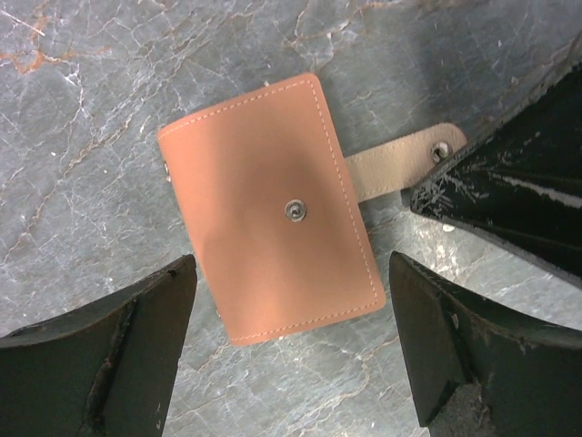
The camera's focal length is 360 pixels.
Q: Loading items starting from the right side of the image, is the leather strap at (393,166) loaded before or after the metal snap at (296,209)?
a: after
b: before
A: b
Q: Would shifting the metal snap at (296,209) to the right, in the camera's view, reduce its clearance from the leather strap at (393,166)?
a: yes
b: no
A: a
